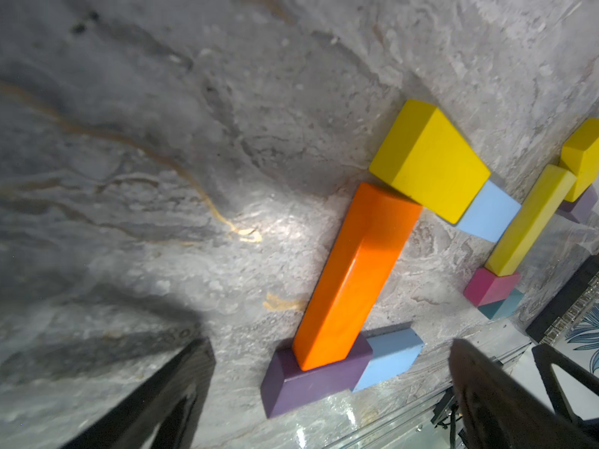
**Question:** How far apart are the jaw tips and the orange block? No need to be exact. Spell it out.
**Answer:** Thirty-two millimetres.

